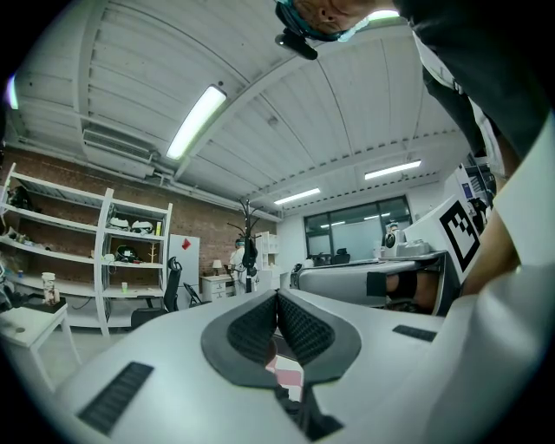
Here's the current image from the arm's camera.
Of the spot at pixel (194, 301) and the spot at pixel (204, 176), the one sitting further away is the spot at pixel (204, 176).
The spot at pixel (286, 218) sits 5.06 m from the camera.
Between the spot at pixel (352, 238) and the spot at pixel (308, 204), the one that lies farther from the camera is the spot at pixel (308, 204).
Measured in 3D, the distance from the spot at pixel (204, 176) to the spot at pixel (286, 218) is 3.28 m.
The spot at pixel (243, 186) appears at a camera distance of 3.14 m.
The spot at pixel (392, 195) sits 3.29 m from the camera.
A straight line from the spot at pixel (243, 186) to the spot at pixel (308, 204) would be 2.48 m long.
